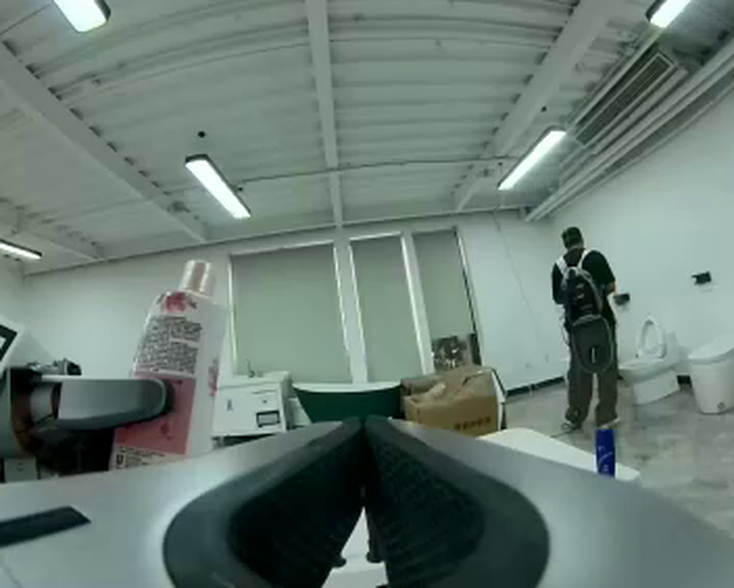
At what distance from the camera does the spot at pixel (113,236) appear (meters)? -> 3.63 m.
between the bottle @ (174,353) and the spot at pixel (430,224) which is further from camera -> The spot at pixel (430,224).
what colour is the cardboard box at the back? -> brown
I'm wondering how far the backpack @ (586,305) is from the bottle @ (174,353). (Unit: meters) -> 2.88 m.
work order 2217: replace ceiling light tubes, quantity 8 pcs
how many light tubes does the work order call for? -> 8 pcs
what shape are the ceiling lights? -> they're long, thin rectangles.
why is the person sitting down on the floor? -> they're not, they're standing up
